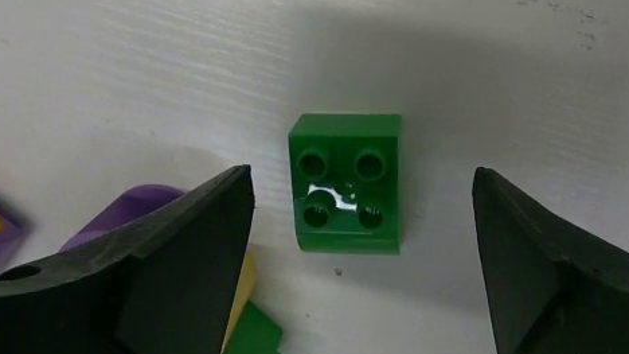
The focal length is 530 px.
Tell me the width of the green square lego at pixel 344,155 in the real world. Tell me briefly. I'd say 31 mm.
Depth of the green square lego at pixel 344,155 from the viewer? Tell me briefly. It's 150 mm away.
